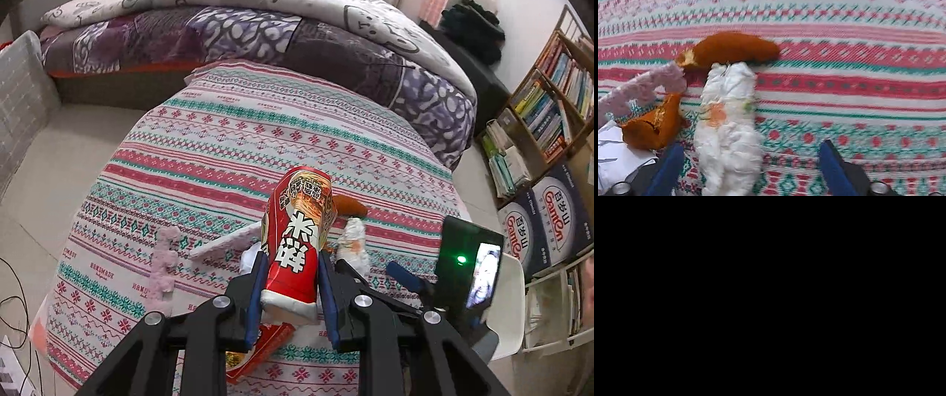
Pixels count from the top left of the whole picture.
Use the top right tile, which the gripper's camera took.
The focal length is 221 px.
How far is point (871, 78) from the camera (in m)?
0.14
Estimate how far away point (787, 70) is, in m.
0.16
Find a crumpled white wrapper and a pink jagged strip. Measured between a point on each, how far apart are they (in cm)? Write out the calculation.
Crumpled white wrapper: at (730, 137), depth ≈ 11.6 cm
Pink jagged strip: at (625, 100), depth ≈ 15.7 cm
Offset across the image ≈ 9.3 cm
Depth offset = 15.7 - 11.6 = 4.1 cm
Total distance = √(offset across the image² + depth offset²) = √(9.3² + 4.1²) = 10.2 cm
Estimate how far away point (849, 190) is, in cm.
7.4
